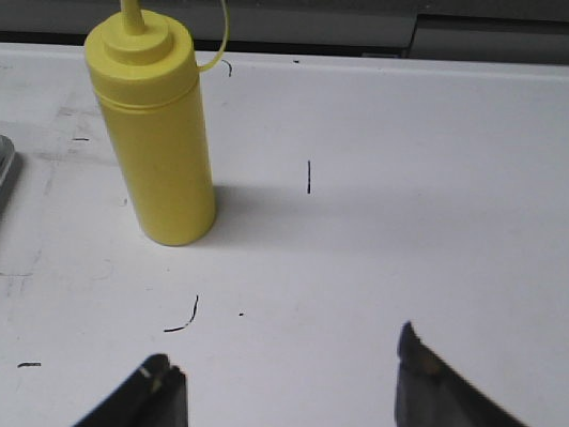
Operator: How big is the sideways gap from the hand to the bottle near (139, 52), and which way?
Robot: Probably 78 mm to the left.
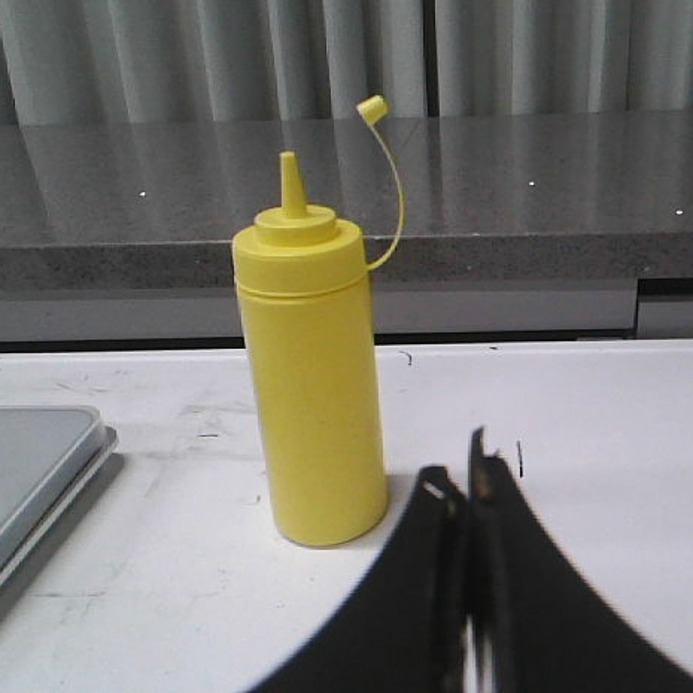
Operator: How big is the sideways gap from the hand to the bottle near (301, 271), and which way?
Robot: Probably 71 mm to the left.
